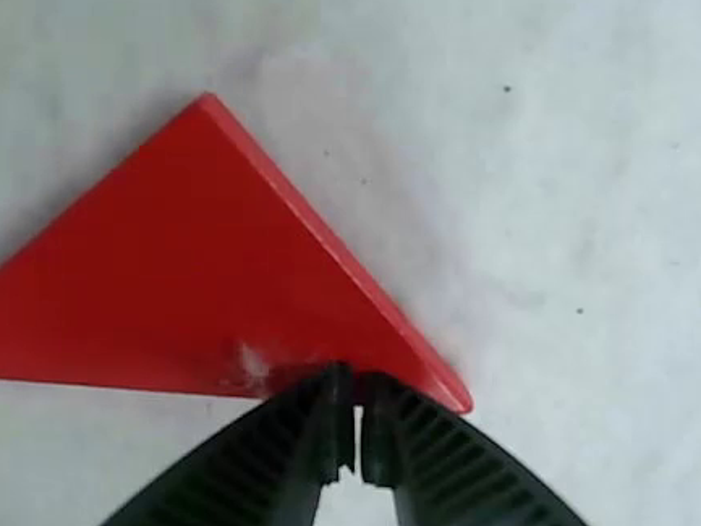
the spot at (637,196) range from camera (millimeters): 121
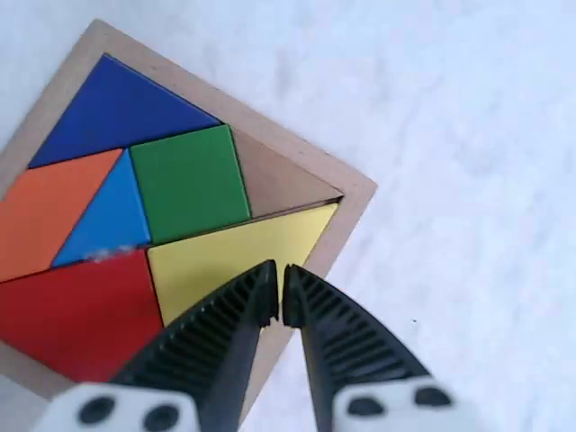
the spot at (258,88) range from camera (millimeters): 166
